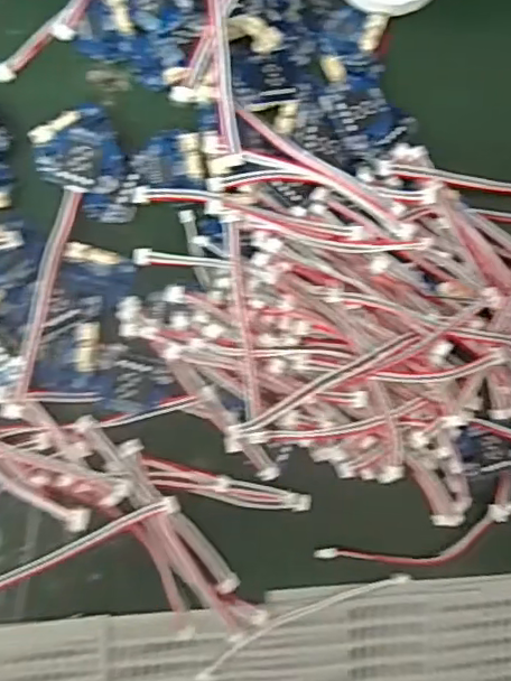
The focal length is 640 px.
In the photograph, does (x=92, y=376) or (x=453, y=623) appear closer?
(x=92, y=376)

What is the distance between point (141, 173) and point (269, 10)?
3.21 inches

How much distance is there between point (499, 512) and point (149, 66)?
0.23 m

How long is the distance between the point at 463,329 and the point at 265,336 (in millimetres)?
79

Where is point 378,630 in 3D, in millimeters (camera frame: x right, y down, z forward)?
(51, 117, 280)

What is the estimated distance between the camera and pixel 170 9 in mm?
235

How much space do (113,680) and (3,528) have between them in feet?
0.23

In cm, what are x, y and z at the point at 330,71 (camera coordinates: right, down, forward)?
(3.0, -11.0, 24.9)

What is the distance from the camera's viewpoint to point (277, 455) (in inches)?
10.40

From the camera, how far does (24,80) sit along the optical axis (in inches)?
9.68

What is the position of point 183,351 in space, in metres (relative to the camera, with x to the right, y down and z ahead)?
(-0.027, 0.003, 0.251)

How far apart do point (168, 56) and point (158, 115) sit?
0.02 metres

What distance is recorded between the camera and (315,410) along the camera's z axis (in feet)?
0.84

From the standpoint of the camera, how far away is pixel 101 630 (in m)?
0.27

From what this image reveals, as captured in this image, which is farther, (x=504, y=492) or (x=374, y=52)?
(x=504, y=492)

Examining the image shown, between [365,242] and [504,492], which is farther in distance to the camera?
[504,492]

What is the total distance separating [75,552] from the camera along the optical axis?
0.860 ft

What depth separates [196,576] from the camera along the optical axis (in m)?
0.27

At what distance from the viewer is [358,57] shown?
0.25m

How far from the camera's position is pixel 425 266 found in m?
0.25

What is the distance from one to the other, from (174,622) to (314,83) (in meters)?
0.22
